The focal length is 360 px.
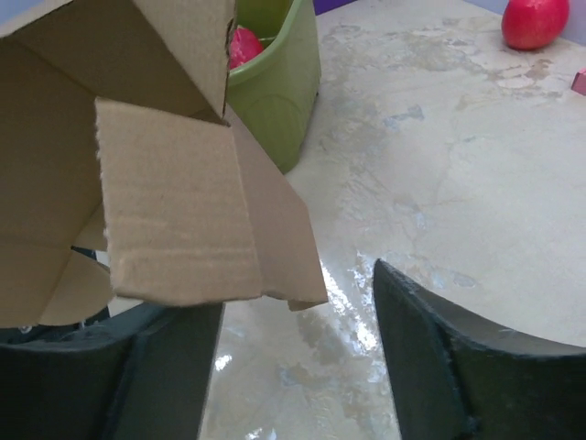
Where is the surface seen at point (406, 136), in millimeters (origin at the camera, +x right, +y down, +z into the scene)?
(136, -114, 459)

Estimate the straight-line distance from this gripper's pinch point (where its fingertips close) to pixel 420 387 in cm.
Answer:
7.1

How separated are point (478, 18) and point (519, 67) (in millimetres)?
142

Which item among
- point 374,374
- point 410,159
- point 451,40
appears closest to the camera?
point 374,374

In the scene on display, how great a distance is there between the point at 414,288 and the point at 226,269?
0.190 feet

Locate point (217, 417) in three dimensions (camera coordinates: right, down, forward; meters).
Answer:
(-0.073, 0.170, 0.317)

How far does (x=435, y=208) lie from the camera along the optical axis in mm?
390

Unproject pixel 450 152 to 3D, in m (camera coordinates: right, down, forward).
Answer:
(0.180, -0.087, 0.428)

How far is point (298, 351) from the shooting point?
0.34 meters

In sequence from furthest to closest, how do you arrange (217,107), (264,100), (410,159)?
(410,159), (264,100), (217,107)

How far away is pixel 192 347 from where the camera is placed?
0.11 m

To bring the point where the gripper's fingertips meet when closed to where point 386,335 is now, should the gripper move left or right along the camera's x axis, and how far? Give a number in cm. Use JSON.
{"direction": "right", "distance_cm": 3.2}

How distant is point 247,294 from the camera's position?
9.5 cm

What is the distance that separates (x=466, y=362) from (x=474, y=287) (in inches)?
11.81

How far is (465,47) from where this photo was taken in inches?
21.13

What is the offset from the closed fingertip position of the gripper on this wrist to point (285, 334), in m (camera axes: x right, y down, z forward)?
(-0.013, 0.087, 0.198)

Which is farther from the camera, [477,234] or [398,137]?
[398,137]

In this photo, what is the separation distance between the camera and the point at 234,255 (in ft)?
0.31

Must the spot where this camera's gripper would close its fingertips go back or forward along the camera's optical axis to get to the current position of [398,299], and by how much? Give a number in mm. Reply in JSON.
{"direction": "back", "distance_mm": 40}

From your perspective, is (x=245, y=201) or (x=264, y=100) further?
(x=264, y=100)

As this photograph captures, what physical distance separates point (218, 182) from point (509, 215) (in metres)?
0.36

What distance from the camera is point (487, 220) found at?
0.37 m

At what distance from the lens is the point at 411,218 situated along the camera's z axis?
0.39 m

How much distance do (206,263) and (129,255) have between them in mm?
19

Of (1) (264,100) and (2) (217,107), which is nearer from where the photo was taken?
(2) (217,107)

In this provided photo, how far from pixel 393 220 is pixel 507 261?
0.12m

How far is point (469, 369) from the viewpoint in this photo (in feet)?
0.21
